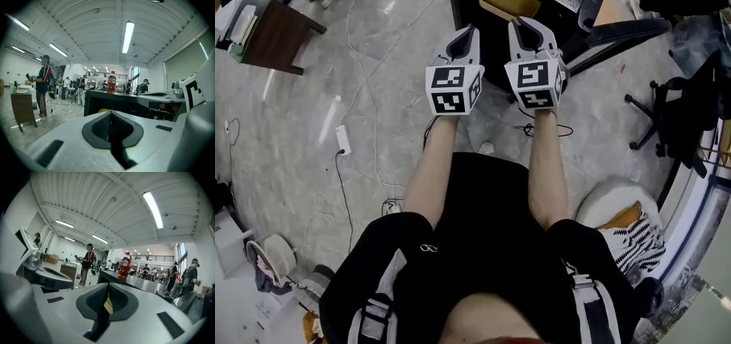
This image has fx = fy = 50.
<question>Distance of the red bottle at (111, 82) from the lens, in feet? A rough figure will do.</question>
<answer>About 1 foot.</answer>
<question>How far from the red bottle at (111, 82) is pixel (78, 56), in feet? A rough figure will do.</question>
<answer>Around 12 feet.</answer>
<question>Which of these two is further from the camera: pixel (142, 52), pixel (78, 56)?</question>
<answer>I'd go with pixel (78, 56).</answer>
